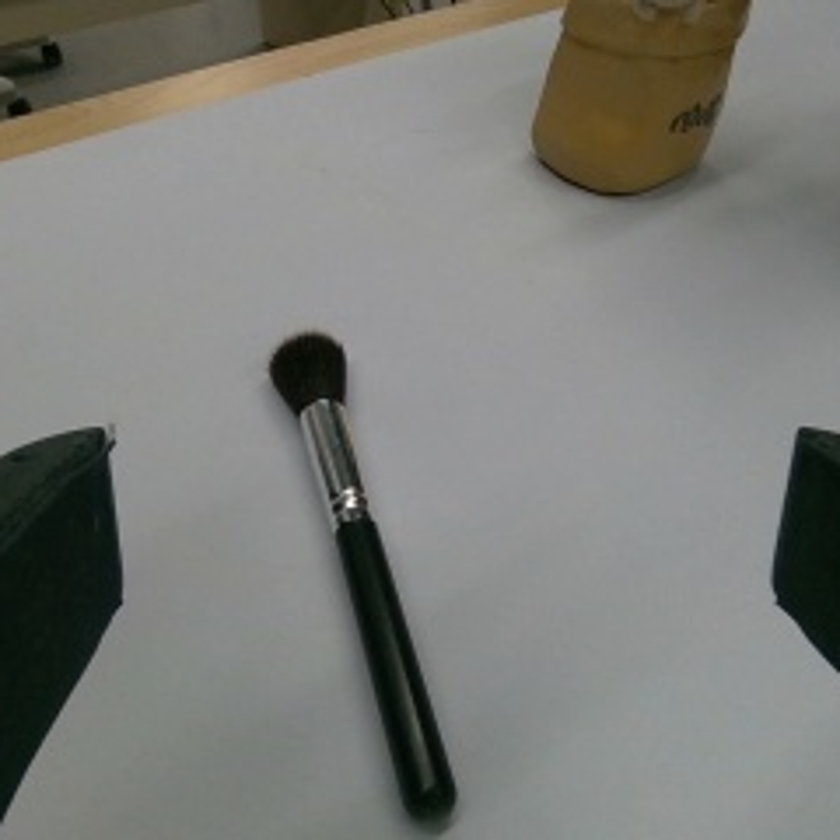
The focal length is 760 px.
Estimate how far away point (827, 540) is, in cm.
8.6
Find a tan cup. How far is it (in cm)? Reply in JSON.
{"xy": [642, 57], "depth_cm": 29.9}
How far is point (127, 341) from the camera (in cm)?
27.2
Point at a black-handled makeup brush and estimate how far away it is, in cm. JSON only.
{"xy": [309, 365], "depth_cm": 24.3}
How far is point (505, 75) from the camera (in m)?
0.43
